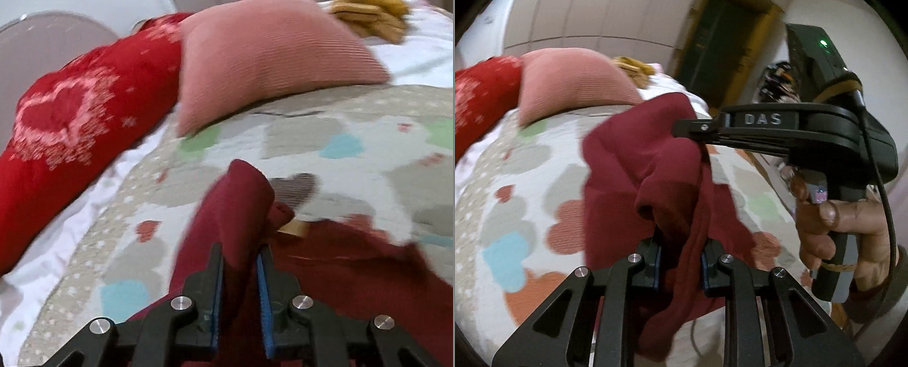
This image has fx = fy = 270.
Along the viewing direction, how far away is the heart-patterned quilt at [383, 138] (cm)? Format: JSON
Answer:
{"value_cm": 32.4}
If you stretched a string from the spot at [282, 191] straight to the heart-patterned quilt at [383, 138], how long would it be (cm)? Format: JSON
Answer:
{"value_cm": 16.7}
How far off is the spot at [282, 191] from whoever took this picture (cm)? Format: JSON
Answer:
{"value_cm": 33.5}
Would you say the spot at [398, 32] or the spot at [52, 69] is farther from the camera? Format: JSON
Answer:
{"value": "spot at [52, 69]"}
Tell me how far it is between the spot at [247, 47] and the spot at [105, 54]. [cm] Format: JSON
Answer:
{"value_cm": 53.8}
Estimate the camera's range to the spot at [247, 47]. [cm] Format: JSON
Answer:
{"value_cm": 41.6}
Can you tell me whether the spot at [189, 300] or the spot at [105, 54] is closer to the camera? Format: JSON
Answer:
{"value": "spot at [189, 300]"}
